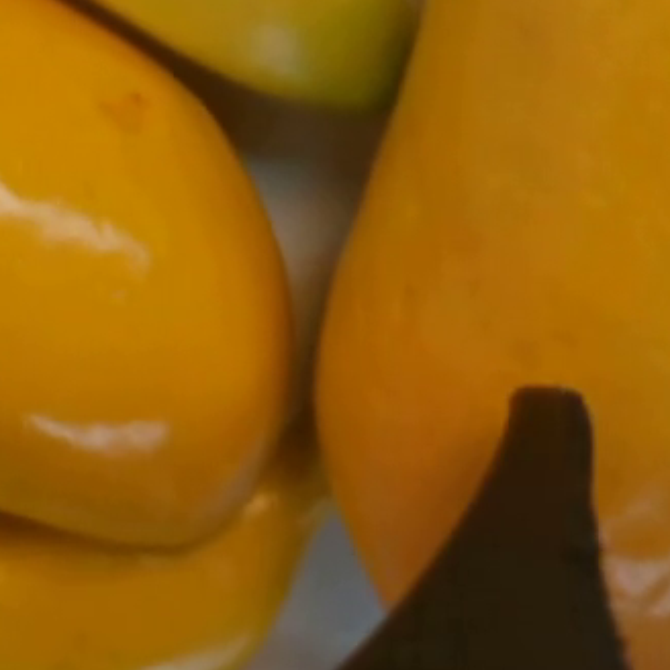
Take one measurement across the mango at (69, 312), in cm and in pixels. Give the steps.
True size ≈ 6.4 cm
Opposite edges: (69, 9), (69, 530)
Apparent size = 530 - 9 = 521 px
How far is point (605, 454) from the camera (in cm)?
12.9
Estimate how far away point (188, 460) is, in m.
0.150
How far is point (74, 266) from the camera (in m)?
0.136
